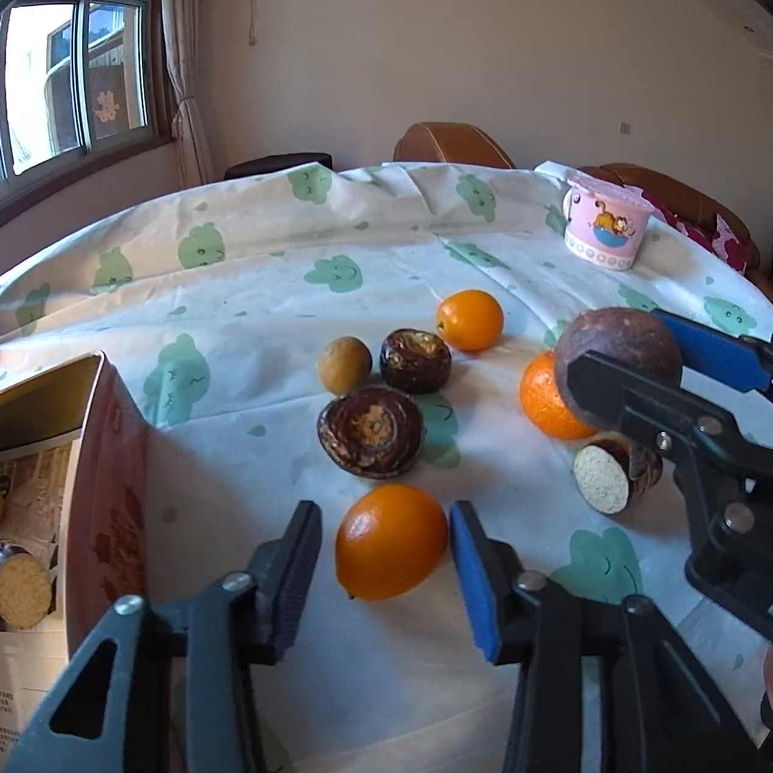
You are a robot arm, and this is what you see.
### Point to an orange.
(x=390, y=541)

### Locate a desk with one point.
(x=273, y=293)

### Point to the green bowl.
No green bowl in view, so I can't say.

